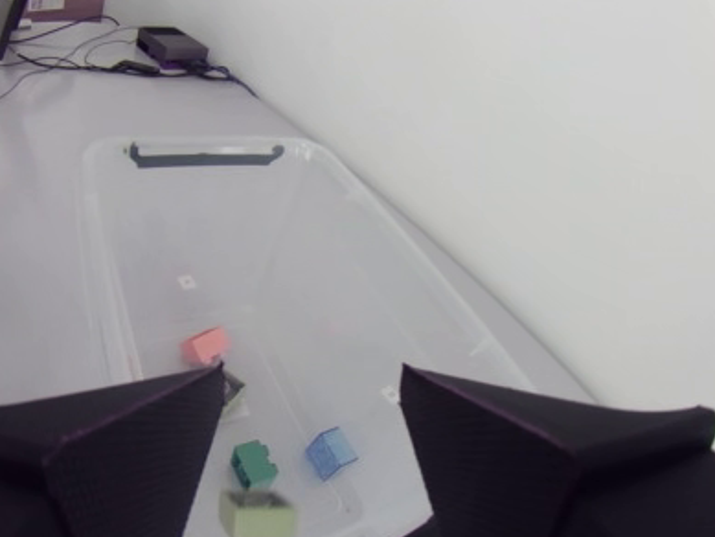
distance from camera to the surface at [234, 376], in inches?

14 inches

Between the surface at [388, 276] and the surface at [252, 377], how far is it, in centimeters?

16 centimeters

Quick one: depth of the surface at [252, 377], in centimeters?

35 centimeters

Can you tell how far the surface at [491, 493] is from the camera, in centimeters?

7 centimeters

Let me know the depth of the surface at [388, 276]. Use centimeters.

29 centimeters

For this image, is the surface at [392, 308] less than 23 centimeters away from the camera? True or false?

false

